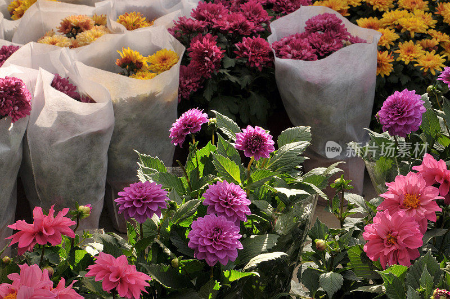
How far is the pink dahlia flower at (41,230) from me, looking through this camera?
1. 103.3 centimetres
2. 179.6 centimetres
1.
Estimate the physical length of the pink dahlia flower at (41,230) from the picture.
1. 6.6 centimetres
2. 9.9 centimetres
2.
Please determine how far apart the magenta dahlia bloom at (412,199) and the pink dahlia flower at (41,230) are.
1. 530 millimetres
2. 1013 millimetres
1.
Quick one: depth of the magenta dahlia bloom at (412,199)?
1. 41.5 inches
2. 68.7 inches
1.
